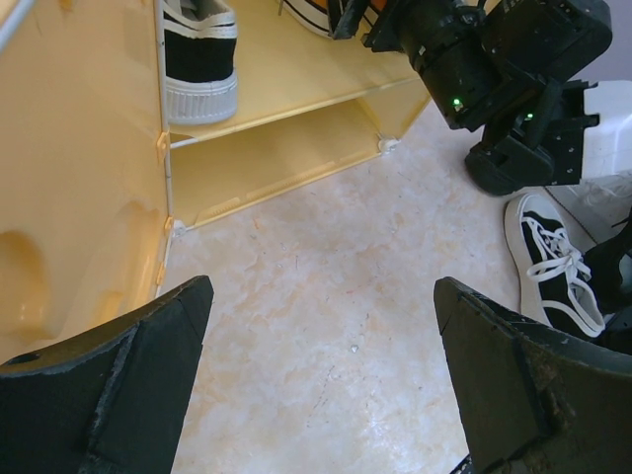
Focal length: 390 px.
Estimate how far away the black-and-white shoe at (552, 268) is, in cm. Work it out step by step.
Actual span ≈ 8.5 cm
Opposite edges: (520, 277), (582, 260)
Span in pixels = √((582 − 520)² + (277 − 260)²) = 64 px
Distance from the camera = focal length × actual span ÷ span in pixels = 390 × 8.5 ÷ 64 = 51.8 cm
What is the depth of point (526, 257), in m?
0.538
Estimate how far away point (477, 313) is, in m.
0.105
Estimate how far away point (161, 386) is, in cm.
10.8
